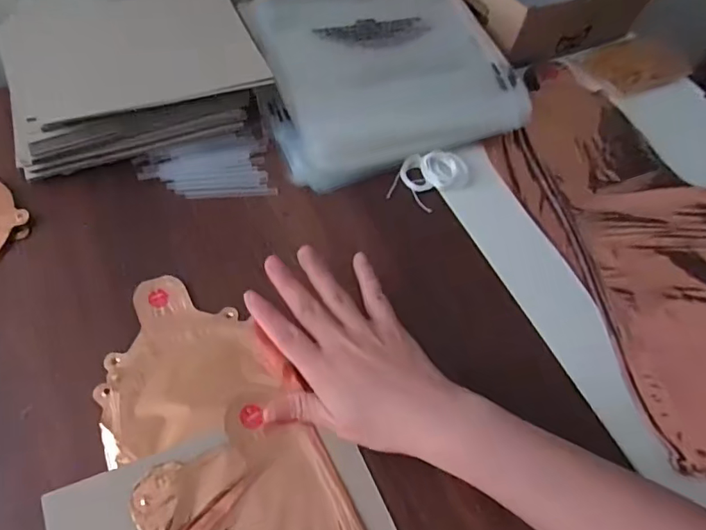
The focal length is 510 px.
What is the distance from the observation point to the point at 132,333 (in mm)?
351

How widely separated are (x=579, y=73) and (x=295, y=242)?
0.375 metres

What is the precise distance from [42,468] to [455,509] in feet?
0.845

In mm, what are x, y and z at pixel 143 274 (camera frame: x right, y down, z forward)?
(-162, 7, 374)

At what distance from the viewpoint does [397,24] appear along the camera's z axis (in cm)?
52.5

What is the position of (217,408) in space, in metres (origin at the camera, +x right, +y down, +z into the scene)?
(-0.091, 0.096, 0.334)

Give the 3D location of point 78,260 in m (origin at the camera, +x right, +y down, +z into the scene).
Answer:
(-0.207, -0.004, 0.358)

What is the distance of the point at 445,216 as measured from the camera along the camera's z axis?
457 mm

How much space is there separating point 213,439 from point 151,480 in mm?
45

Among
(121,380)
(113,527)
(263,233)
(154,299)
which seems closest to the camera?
(113,527)

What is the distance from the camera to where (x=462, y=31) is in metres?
0.531

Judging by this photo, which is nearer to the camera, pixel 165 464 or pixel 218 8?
pixel 165 464

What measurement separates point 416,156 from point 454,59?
0.114m

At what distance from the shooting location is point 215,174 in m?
0.437

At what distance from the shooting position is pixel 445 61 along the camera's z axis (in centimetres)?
51.0

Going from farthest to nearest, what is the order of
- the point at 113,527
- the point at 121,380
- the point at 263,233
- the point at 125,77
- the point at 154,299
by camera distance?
the point at 125,77
the point at 263,233
the point at 154,299
the point at 121,380
the point at 113,527

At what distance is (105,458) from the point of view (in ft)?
1.016

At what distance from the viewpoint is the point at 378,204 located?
1.492 feet

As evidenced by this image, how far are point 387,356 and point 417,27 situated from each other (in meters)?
0.354

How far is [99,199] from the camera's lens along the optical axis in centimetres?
39.1

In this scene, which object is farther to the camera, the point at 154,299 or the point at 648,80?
the point at 648,80

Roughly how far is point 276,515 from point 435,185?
0.298 m

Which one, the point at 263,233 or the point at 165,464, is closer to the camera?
the point at 165,464
